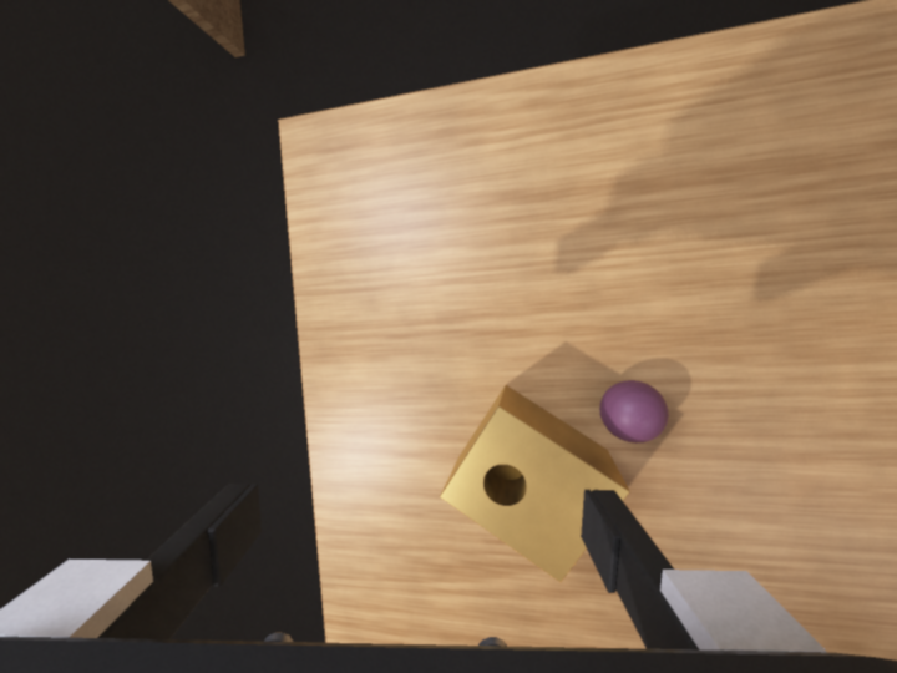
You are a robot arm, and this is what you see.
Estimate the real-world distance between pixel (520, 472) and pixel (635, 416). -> ~0.08 metres
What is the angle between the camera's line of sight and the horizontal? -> ~77°
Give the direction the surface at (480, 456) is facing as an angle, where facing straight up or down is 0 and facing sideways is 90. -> ~0°
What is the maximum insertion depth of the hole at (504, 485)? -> ~0.03 metres
